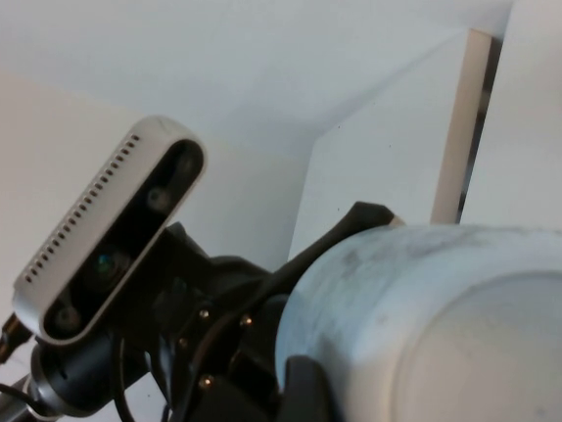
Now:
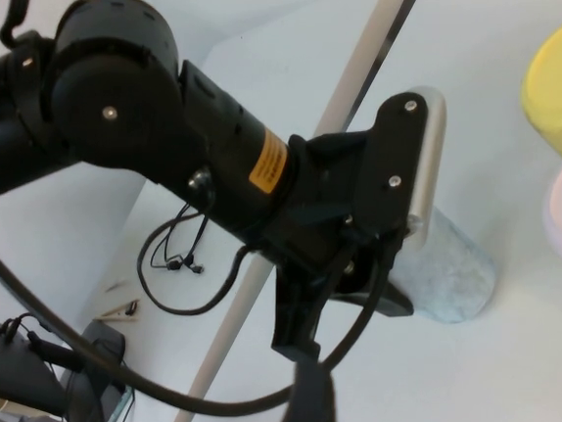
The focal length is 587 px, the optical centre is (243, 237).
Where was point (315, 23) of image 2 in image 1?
[406, 93]
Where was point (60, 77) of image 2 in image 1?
moved
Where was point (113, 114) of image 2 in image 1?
moved
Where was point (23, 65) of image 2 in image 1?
moved
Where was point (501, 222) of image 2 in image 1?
out of view
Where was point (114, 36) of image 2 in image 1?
moved
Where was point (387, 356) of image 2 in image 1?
out of view
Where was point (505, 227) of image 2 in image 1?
out of view
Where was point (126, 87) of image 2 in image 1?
moved
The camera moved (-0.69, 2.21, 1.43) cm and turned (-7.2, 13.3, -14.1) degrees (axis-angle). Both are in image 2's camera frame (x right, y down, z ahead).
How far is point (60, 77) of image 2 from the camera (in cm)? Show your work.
Same point in image 1: it moved, so can't triangulate
Depth ~ 23.0 cm
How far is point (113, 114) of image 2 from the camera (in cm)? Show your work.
Same point in image 1: it moved, so can't triangulate
Depth ~ 23.1 cm
